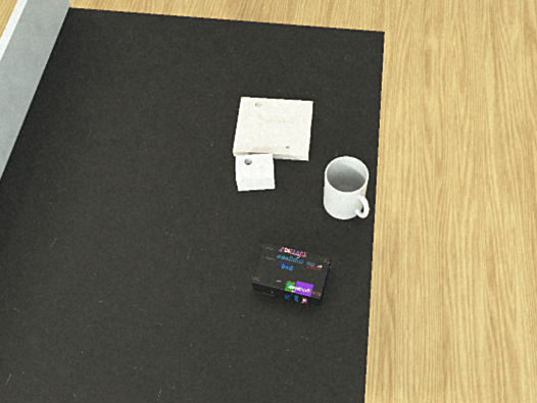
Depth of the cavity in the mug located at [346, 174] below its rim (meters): 0.101
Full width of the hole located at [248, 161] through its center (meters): 0.018
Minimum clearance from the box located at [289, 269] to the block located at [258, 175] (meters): 0.151
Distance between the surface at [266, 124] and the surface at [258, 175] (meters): 0.156
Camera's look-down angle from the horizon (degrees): 60
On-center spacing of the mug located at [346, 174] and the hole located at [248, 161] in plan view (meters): 0.216
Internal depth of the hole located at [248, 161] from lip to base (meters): 0.020
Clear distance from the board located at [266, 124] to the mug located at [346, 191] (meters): 0.087
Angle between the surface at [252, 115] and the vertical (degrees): 90
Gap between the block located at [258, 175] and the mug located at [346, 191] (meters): 0.109
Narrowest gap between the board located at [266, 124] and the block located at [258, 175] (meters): 0.018
